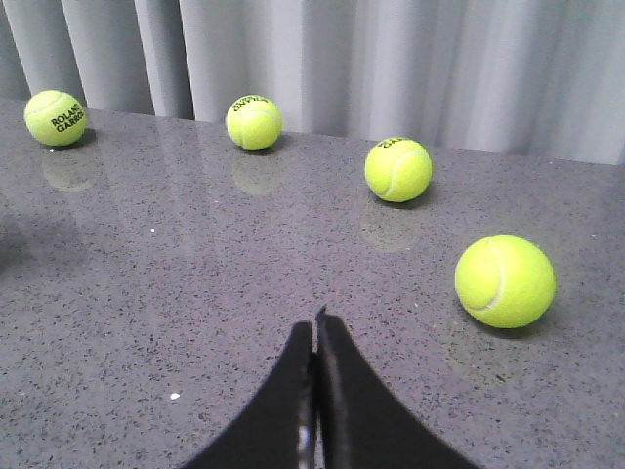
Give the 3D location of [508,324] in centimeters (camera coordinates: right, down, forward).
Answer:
(13.3, 7.0, 33.3)

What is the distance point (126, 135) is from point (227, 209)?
0.256m

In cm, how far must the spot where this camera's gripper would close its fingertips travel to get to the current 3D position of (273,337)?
23.0

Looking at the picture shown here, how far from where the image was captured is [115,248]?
16.97 inches

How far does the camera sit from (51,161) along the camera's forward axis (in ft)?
1.909

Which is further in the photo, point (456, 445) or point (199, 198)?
point (199, 198)

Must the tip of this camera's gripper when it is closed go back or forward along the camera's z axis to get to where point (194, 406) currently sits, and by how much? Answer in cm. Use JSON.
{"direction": "forward", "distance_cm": 17.6}

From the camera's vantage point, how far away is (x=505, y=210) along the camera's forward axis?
1.607ft

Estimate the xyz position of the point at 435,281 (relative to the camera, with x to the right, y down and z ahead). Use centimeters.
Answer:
(9.7, 4.7, 39.3)

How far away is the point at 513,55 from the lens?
545 mm

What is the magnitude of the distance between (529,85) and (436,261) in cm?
28.7

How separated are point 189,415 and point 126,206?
0.887ft

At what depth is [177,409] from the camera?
29.2cm

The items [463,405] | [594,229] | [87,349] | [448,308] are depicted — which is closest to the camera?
[463,405]

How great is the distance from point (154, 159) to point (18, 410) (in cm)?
35.2

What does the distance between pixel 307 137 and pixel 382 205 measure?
0.648 feet

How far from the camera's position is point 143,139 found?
639 mm

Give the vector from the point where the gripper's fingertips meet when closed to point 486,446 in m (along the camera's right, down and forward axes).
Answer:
(0.096, 0.094, 0.156)

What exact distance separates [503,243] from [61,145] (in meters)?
0.531

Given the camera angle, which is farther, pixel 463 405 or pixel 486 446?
pixel 463 405

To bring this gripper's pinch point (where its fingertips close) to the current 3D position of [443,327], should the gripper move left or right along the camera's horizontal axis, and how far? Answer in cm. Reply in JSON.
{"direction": "right", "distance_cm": 9.2}

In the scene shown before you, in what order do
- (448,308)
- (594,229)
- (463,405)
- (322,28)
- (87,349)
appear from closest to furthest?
(463,405) → (87,349) → (448,308) → (594,229) → (322,28)

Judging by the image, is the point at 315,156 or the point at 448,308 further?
the point at 315,156

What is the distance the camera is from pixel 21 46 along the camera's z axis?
0.694m

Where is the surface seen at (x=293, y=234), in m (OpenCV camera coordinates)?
(-0.022, 0.009, 0.451)

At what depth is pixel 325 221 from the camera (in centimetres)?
46.9

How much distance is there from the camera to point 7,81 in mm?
775
